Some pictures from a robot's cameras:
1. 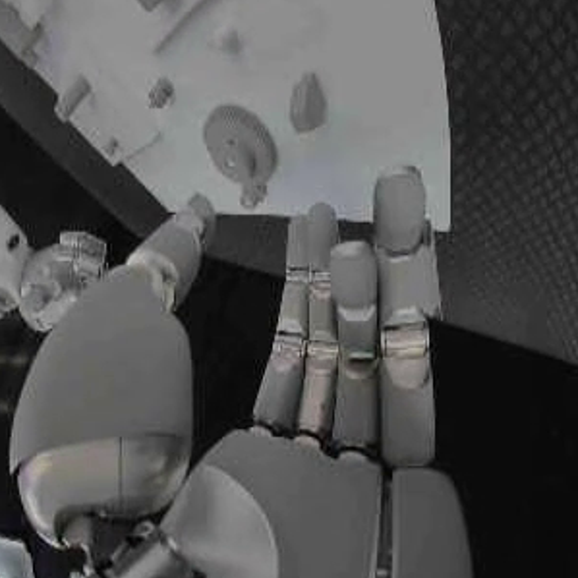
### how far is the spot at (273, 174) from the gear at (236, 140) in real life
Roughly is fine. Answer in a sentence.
The direct distance between the gear at (236, 140) and the spot at (273, 174) works out to 45 millimeters.

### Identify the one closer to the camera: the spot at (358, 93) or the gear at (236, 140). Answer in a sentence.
Comparing the spot at (358, 93) with the gear at (236, 140), the nearer to the camera is the spot at (358, 93).

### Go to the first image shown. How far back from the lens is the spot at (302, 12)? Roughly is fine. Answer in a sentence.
The spot at (302, 12) has a depth from the camera of 98 millimeters.

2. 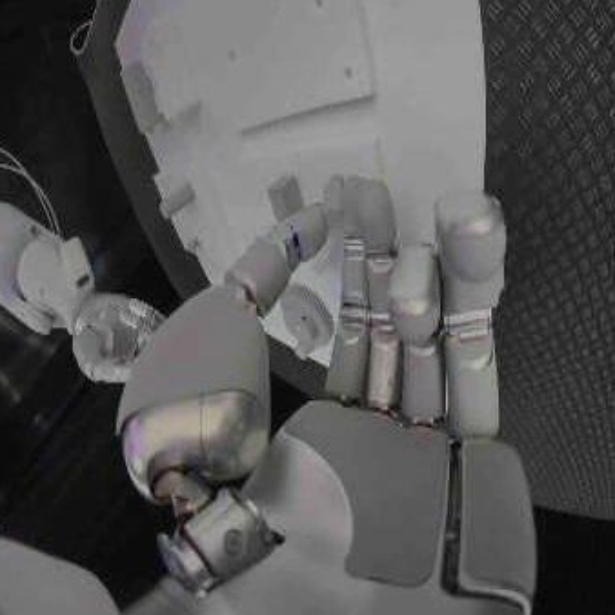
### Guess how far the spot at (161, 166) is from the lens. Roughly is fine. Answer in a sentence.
The z-distance from the camera to the spot at (161, 166) is 276 millimeters.

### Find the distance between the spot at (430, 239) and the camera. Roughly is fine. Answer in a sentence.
The z-distance from the camera to the spot at (430, 239) is 123 millimeters.

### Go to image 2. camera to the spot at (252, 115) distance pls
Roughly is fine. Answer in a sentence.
The spot at (252, 115) appears at a camera distance of 137 millimeters.

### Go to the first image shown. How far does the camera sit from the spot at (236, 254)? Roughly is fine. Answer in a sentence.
The spot at (236, 254) appears at a camera distance of 384 millimeters.

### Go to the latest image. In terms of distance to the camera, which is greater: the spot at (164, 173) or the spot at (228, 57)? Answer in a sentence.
Of the pair the spot at (164, 173) and the spot at (228, 57), the one farther out is the spot at (164, 173).

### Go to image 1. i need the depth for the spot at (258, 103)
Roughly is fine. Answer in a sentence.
The z-distance from the camera to the spot at (258, 103) is 152 millimeters.

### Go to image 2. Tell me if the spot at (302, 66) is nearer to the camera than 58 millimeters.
no

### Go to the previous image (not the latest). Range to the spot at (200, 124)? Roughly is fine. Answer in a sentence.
The z-distance from the camera to the spot at (200, 124) is 187 millimeters.

